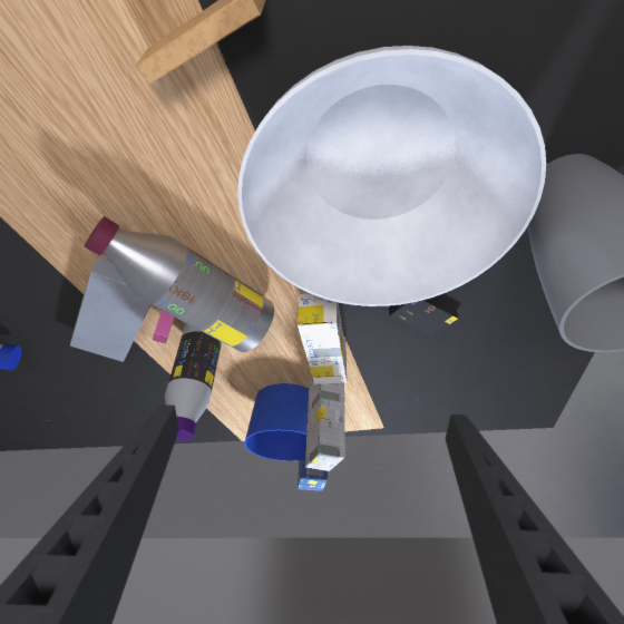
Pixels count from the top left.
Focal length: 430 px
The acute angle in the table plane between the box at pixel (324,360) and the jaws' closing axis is 81°.
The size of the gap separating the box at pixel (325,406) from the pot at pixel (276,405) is 0.4 inches.
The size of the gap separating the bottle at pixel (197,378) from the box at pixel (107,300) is 1.8 inches.
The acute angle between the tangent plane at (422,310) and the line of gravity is 90°.
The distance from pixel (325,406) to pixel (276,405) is 3.4 inches.
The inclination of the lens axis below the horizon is 39°.
